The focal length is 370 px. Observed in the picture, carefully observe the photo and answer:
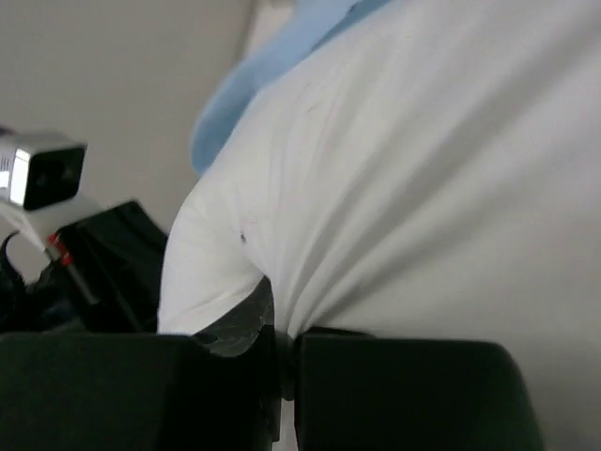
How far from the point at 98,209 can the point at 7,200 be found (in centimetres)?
4.9

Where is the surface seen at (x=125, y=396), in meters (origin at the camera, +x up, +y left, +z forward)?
(-0.014, 0.015, 0.030)

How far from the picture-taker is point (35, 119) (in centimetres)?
56.4

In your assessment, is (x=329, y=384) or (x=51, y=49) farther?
(x=51, y=49)

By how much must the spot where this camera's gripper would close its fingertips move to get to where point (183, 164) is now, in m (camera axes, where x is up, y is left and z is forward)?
(0.138, 0.252, 0.607)

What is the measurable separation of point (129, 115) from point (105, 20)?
0.494 feet

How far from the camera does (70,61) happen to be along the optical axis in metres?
0.574

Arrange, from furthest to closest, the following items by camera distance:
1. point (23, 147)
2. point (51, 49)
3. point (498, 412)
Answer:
point (51, 49) → point (23, 147) → point (498, 412)

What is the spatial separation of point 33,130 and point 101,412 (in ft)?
2.282

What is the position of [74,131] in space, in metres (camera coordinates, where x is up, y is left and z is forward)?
(0.152, 0.388, 0.604)

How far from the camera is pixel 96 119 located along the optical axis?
62.2cm

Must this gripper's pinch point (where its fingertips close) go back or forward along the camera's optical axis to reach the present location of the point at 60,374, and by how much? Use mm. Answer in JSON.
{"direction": "back", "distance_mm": 118}

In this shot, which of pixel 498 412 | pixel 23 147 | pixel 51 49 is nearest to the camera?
pixel 498 412

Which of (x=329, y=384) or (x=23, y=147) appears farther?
(x=23, y=147)

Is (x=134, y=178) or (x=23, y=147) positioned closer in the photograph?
(x=23, y=147)

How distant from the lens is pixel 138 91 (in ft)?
2.151

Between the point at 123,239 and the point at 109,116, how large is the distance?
498mm

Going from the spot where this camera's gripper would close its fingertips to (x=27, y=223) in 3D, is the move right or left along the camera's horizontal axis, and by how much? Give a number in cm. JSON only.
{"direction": "left", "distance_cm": 15.9}

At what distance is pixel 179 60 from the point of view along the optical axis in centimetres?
69.1

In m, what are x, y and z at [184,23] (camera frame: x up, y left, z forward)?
(0.369, 0.231, 0.678)

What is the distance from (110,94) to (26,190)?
19.29 inches

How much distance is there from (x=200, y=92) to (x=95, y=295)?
1.995ft

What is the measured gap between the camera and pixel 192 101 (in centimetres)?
73.2

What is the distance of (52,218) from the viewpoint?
22.2cm

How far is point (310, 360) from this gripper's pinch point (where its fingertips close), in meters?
0.117

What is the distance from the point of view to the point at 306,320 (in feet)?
0.285

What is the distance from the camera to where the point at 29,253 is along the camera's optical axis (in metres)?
0.605
